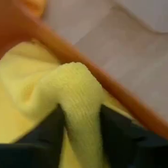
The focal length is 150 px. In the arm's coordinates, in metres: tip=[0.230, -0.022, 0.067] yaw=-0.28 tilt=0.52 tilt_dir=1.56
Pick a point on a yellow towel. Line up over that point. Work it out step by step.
Yellow towel: at (78, 88)
Going straight down, the gripper lands at: (79, 112)
Offset right in the image: about 0.001 m
Offset up in the image: about 0.014 m
Image right, in the arm's axes = (cos(yaw), sin(yaw)) = (cos(-0.28), sin(-0.28)) = (0.961, -0.276)
Image up, in the arm's axes = (-sin(yaw), cos(yaw)) = (0.276, 0.961)
Move = offset right * image right + offset up * image up = 0.001 * (0.961, -0.276) + 0.014 * (0.276, 0.961) = (0.005, 0.013) m
Goal = tip + move = (0.230, -0.022) + (0.005, 0.013) = (0.235, -0.009) m
Distance to move = sqrt(0.005^2 + 0.013^2) = 0.014 m
Lined up to begin with (within 0.02 m)? 0.014 < 0.02, so yes
